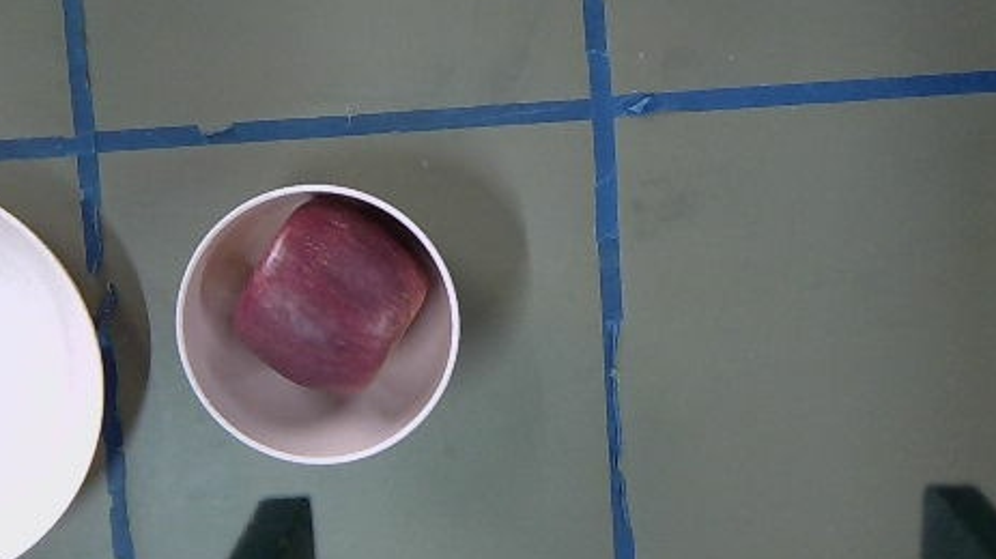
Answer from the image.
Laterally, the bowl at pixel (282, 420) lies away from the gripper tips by 0.128 meters left.
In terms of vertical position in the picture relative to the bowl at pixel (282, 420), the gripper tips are further down.
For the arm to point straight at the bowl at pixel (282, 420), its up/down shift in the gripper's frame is 0.089 meters down.
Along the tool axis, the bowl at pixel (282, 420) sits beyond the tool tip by 0.274 meters.
